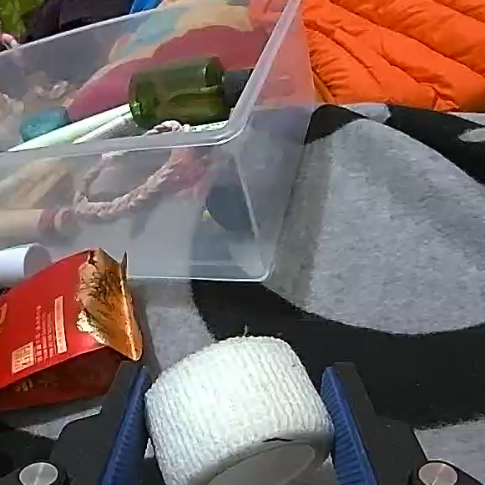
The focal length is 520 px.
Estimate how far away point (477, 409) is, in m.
0.146
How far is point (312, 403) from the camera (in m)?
0.101
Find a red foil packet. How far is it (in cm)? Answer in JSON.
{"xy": [54, 339], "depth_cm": 17.9}
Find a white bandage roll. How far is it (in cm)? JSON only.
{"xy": [234, 414], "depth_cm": 9.5}
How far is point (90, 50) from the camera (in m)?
0.320
